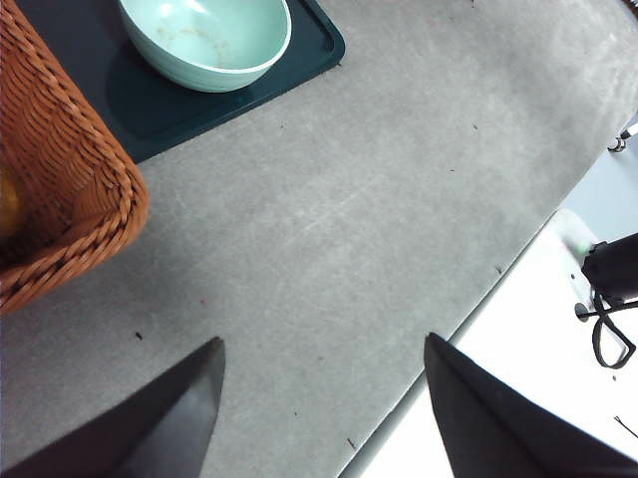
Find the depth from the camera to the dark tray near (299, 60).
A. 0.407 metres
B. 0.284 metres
A.
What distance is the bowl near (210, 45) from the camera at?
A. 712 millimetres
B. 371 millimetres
B.
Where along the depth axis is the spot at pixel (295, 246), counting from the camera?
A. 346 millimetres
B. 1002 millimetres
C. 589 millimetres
A.
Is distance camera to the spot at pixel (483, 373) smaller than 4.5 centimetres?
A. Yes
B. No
B.
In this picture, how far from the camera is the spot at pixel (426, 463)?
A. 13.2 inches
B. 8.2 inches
A.
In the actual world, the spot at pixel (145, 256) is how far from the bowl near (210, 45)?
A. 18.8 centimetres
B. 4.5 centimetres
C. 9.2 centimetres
A.
